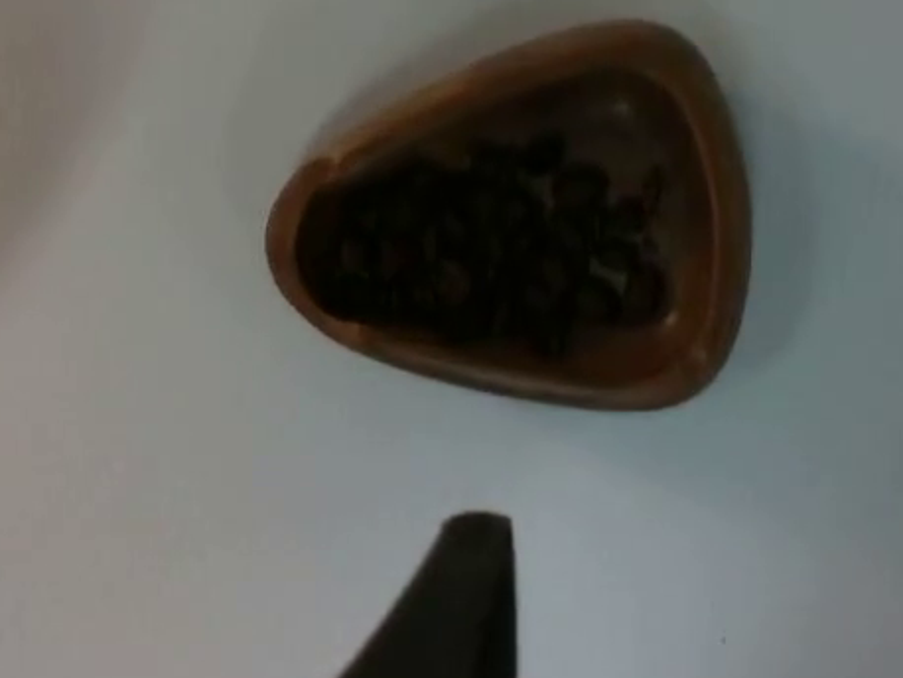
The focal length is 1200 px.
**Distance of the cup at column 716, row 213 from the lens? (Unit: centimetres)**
Approximately 23.0cm.

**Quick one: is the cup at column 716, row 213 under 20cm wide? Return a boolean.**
True

